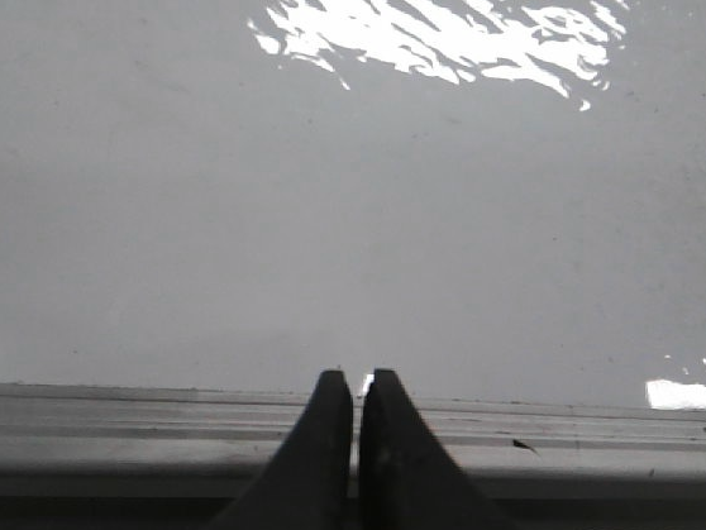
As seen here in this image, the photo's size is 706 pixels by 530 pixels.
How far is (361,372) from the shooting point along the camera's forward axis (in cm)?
18.9

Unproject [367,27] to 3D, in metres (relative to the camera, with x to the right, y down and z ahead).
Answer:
(0.005, -0.078, 0.202)

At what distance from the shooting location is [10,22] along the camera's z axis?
18.3 centimetres

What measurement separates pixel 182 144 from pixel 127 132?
0.64 inches

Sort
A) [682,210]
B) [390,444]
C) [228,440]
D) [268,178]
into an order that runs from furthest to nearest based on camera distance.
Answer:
[682,210] > [268,178] > [228,440] > [390,444]

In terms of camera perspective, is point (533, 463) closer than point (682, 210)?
Yes

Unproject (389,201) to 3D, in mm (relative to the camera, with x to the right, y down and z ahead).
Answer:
(11, -20, 197)

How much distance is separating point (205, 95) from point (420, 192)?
0.074 meters

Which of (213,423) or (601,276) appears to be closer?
(213,423)

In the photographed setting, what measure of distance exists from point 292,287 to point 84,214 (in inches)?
2.50

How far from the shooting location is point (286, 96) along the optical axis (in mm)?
195

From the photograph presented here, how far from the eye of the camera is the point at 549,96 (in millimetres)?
210

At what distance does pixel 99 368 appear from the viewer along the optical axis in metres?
0.176

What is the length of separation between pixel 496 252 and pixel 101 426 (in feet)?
0.410

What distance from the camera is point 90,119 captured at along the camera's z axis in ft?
0.606

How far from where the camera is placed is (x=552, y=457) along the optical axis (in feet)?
0.596

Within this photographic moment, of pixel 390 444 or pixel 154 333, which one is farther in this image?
pixel 154 333

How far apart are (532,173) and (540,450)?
0.286ft

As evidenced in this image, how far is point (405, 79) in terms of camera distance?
0.202m

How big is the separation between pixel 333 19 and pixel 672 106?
0.401ft

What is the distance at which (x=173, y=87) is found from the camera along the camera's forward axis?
190mm

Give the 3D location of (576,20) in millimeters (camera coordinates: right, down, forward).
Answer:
(78, -85, 215)

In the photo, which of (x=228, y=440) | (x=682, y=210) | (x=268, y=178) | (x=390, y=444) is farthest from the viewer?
(x=682, y=210)
